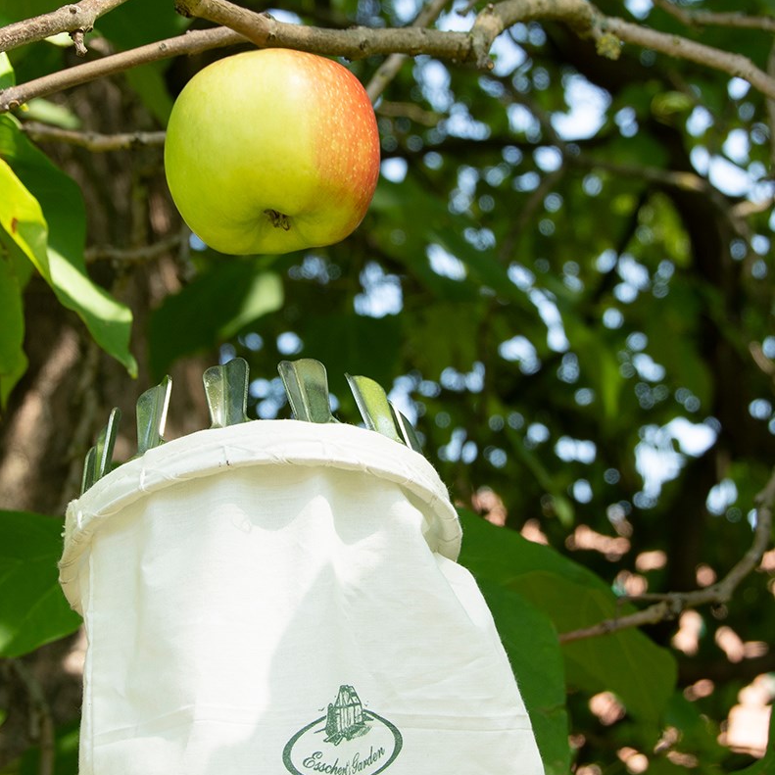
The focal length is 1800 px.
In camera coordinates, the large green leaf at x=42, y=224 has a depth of 693 mm.
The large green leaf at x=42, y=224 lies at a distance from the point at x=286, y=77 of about 122 mm.
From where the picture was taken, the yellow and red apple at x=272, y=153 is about 631 mm away.
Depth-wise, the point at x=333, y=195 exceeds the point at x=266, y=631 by 122 mm.
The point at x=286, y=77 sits 632 mm from the camera.
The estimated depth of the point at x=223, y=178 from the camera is 632 mm.
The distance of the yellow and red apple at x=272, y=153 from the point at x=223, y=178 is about 19 mm.
